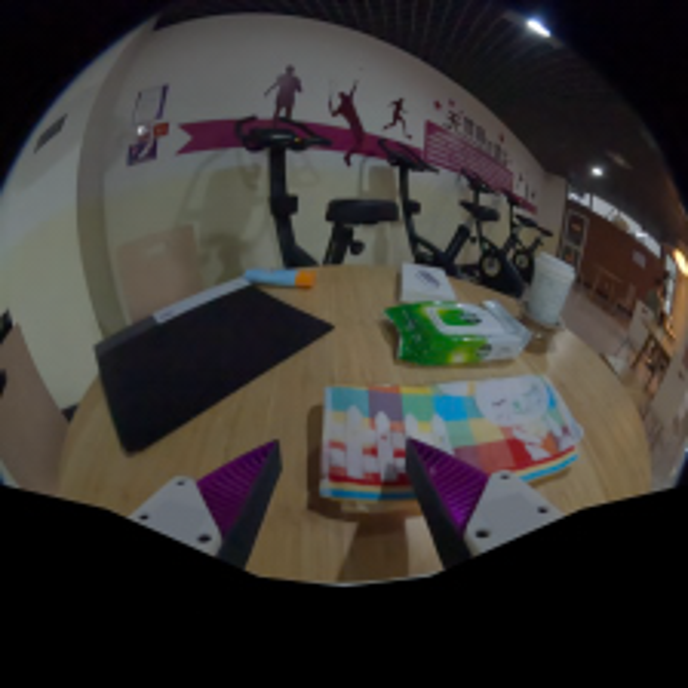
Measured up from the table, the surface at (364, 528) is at zero inches.
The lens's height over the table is eight inches.
